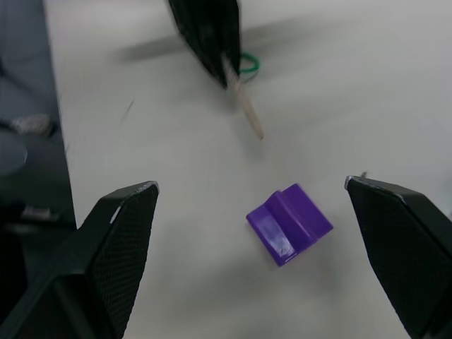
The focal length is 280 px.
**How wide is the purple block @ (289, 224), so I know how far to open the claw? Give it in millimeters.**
30mm

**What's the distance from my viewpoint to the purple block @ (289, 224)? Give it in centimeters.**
12.7cm

